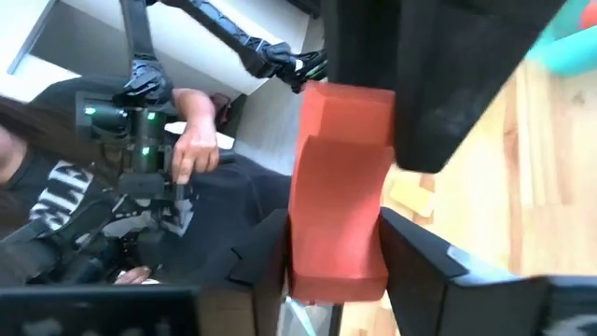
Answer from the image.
(1) I'd like the distance from the camera to the orange block near [345, 153]. Use centimetres. Roughly is fine. Digits only.
Solution: 8
(2) In the real world, how wide is the orange block near [345, 153], in centimetres? Roughly is fine. Digits only.
Solution: 3
